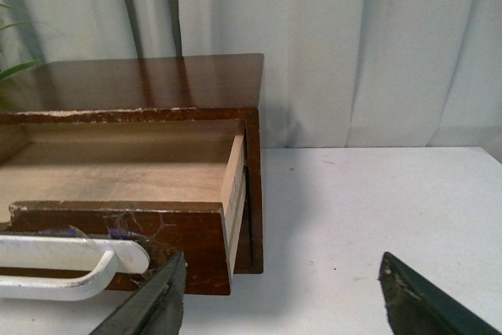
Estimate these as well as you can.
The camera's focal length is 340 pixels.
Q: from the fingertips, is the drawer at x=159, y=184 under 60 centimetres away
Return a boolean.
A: true
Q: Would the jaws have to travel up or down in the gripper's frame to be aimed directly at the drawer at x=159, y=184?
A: down
